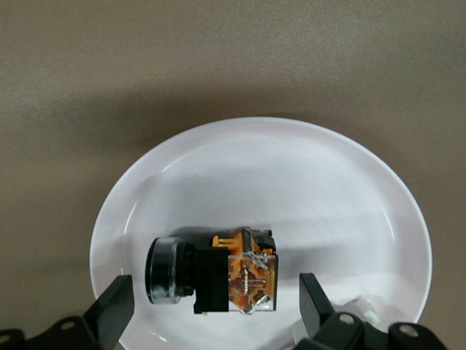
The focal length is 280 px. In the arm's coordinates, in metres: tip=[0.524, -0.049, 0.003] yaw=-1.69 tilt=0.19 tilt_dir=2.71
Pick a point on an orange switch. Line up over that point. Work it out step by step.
Orange switch: pixel (214, 271)
Going straight down, the gripper lands at: (216, 278)
Error right in the image ~ 0.002 m
Error up in the image ~ 0.018 m
Image right, in the arm's axes = (cos(yaw), sin(yaw)) = (cos(-1.69), sin(-1.69)) = (-0.119, -0.993)
Image up, in the arm's axes = (-sin(yaw), cos(yaw)) = (0.993, -0.119)
Move = error right * image right + error up * image up = 0.002 * (-0.119, -0.993) + 0.018 * (0.993, -0.119) = (0.018, -0.004) m
Goal = tip + move = (0.524, -0.049) + (0.018, -0.004) = (0.542, -0.053) m
Length of the move = sqrt(0.018**2 + (-0.004)**2) = 0.018 m
Lined up already (within 0.02 m)? 0.018 < 0.02, so yes
